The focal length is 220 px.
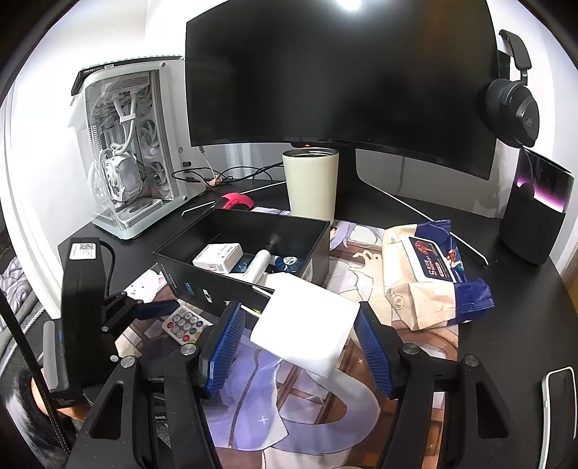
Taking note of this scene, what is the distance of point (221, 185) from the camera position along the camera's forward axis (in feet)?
2.04

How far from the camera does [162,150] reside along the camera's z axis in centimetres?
42.2

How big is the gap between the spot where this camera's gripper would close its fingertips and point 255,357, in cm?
9.9

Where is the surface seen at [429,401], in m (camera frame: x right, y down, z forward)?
(0.039, 0.045, 0.046)

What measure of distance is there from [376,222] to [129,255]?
49.0 cm

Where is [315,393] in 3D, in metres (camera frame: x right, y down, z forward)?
(0.014, 0.120, 0.160)

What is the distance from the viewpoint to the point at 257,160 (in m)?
0.66

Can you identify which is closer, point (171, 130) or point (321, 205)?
point (321, 205)

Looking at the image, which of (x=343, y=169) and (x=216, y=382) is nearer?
(x=216, y=382)

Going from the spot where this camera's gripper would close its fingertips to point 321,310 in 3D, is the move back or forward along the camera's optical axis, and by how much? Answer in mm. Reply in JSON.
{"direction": "back", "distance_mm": 29}

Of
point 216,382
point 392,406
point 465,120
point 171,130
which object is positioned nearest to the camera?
point 216,382

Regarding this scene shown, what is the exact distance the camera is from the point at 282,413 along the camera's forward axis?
14.5 centimetres

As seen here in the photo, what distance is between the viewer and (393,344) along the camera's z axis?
0.08 meters

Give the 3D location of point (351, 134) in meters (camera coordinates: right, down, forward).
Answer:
(0.082, -0.183, 0.304)

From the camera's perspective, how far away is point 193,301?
0.774ft

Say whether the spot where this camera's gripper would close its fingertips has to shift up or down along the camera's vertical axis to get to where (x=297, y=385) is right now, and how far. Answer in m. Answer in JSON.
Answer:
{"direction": "down", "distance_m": 0.080}

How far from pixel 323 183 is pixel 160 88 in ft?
1.50

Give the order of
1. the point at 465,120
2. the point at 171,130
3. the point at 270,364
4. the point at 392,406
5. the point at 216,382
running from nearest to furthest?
the point at 216,382
the point at 392,406
the point at 270,364
the point at 465,120
the point at 171,130

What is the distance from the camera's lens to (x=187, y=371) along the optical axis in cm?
6.1

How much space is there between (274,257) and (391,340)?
0.23 metres

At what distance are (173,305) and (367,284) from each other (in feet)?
0.76

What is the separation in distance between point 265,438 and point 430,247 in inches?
11.06

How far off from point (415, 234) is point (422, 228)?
1.3 centimetres

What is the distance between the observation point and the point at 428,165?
0.43 m

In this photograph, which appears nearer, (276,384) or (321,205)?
(276,384)

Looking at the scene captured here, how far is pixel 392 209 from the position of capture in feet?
1.40

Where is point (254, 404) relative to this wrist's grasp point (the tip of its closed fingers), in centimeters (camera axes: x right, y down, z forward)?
(-3.9, 9.3, 2.2)
